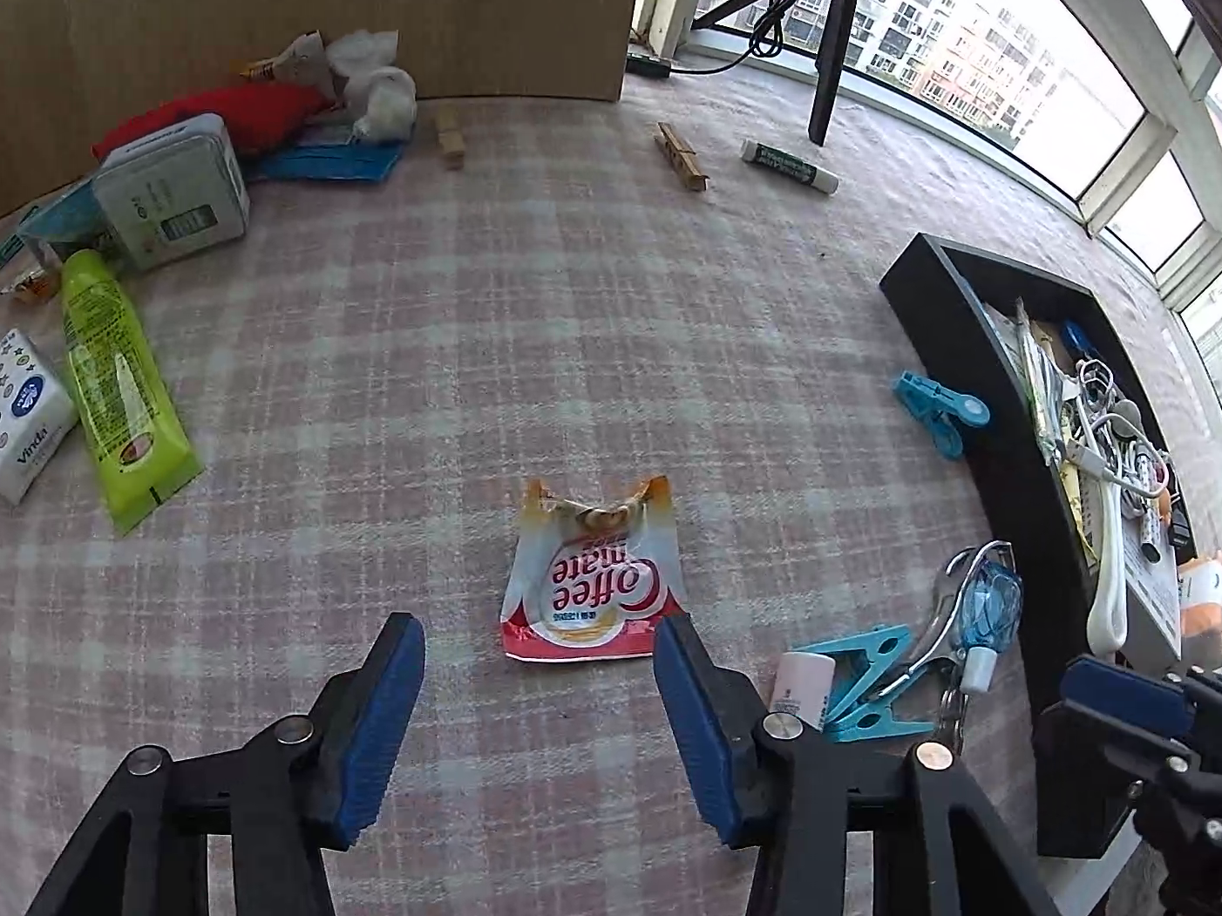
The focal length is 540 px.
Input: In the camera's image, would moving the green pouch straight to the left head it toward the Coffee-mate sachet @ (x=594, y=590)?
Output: no
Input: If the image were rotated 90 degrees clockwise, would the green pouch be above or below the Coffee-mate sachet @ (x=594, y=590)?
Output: above
